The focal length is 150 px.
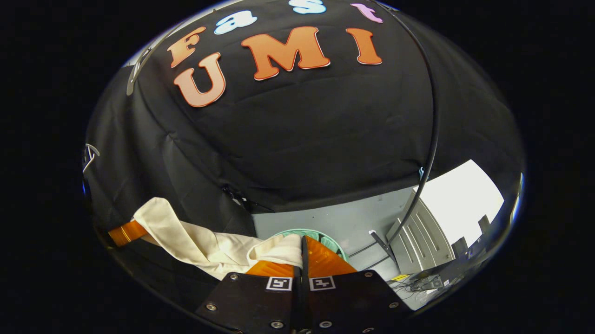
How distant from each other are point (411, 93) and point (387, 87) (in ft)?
0.658

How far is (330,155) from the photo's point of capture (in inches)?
33.43

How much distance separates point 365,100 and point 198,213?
128.4cm

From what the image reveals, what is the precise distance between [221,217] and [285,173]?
0.607 metres

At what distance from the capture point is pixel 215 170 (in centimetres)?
83.3

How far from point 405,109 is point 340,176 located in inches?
26.47

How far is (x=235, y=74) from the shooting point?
530mm

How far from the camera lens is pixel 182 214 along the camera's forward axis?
695 mm

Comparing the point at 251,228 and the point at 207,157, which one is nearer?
the point at 207,157

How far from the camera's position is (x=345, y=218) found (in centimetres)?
97.4

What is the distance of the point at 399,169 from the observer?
0.958 m

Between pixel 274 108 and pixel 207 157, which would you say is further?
pixel 207 157

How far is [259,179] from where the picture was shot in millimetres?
933

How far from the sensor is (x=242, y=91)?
59.4cm

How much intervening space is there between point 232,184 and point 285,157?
0.418m

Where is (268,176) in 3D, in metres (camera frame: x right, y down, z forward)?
(-0.193, 0.042, 0.921)

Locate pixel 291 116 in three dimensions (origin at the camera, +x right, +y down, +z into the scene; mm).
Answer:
(-40, -307, 699)

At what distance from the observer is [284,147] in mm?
805

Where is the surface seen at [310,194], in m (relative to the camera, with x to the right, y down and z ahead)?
(0.078, 0.188, 1.030)

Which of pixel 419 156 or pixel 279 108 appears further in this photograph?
pixel 419 156

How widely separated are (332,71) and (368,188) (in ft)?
3.034
